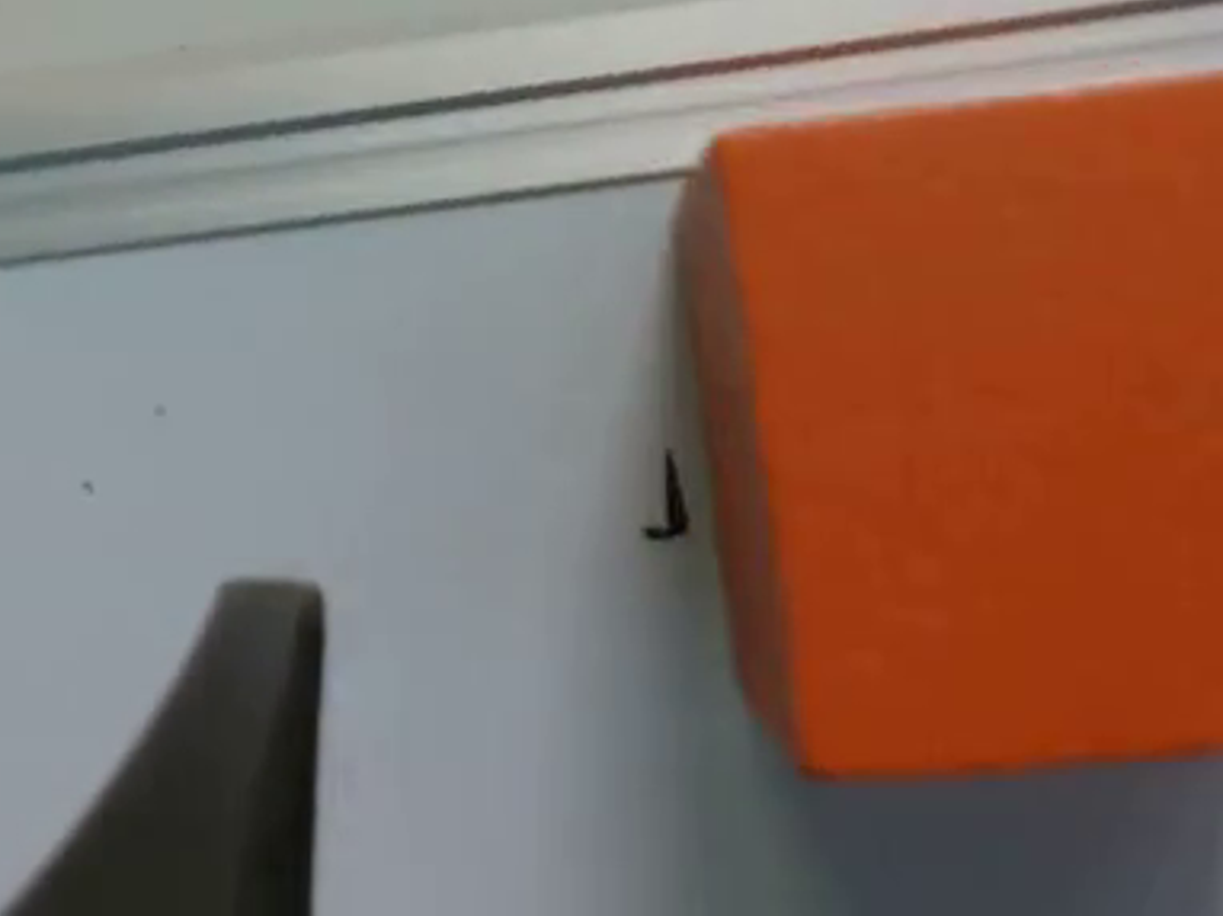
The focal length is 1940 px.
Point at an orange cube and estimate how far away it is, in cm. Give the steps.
Position in the image: (1061, 424)
Opposite edges: (1023, 101), (1091, 760)
Size in pixels = sqrt((1091 - 1023)^2 + (760 - 101)^2) = 662 px
Real size: about 4.8 cm
Distance from the camera = focal length * real size / size in pixels = 1940 * 4.8 / 662 = 14.1 cm
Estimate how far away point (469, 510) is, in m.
0.199
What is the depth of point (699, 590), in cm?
19.6
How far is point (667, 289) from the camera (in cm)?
19.9
